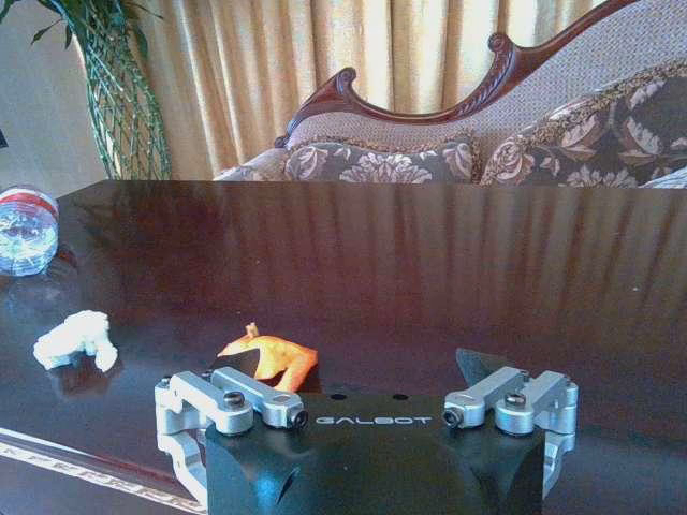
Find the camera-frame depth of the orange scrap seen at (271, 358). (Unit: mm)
246
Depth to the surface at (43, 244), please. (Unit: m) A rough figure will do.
0.42
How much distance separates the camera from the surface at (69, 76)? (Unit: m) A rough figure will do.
2.41
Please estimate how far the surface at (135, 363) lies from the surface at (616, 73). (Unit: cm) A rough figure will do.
157
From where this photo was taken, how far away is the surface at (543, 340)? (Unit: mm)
269
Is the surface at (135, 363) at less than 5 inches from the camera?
no
